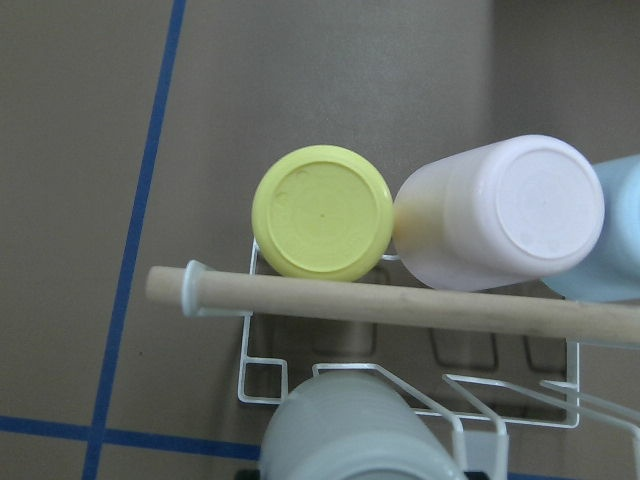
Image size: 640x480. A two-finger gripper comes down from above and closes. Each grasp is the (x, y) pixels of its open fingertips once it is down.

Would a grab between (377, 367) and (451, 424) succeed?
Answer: Yes

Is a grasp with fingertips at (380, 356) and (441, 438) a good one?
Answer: Yes

